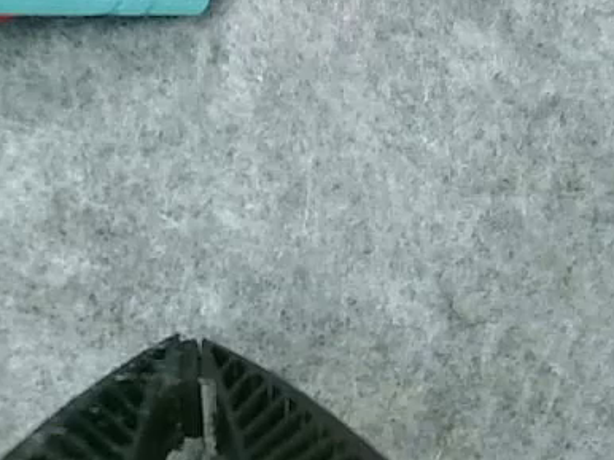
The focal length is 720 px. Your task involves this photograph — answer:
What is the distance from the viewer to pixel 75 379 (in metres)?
0.130

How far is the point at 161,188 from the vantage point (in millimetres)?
137

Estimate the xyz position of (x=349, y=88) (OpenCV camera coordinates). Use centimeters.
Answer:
(0.8, -2.9, 14.9)

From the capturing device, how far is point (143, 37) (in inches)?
5.43

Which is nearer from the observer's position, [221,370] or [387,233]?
[221,370]

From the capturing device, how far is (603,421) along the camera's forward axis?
6.31 inches

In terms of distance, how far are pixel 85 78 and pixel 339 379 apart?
76 mm

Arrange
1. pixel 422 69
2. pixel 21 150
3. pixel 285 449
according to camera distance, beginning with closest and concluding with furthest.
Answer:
pixel 285 449
pixel 21 150
pixel 422 69

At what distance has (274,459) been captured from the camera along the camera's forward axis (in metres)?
0.099

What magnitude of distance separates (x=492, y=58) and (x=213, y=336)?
3.24 inches

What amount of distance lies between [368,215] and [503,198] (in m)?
0.030

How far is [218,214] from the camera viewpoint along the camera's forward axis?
5.50 inches

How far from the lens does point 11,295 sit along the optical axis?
12.8 centimetres

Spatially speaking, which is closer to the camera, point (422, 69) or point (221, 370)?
point (221, 370)

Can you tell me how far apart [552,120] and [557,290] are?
0.036m

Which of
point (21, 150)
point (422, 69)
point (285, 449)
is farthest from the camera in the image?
point (422, 69)

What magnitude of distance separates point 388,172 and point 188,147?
0.041 metres

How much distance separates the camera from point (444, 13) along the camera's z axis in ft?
0.510

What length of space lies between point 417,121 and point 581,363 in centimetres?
6.3

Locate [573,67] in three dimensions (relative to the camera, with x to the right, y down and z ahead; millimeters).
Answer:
(57, -35, 163)

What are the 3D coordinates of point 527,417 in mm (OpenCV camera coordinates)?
(46, 40, 155)

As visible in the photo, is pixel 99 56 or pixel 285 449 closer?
pixel 285 449

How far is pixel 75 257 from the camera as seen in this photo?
0.132 meters
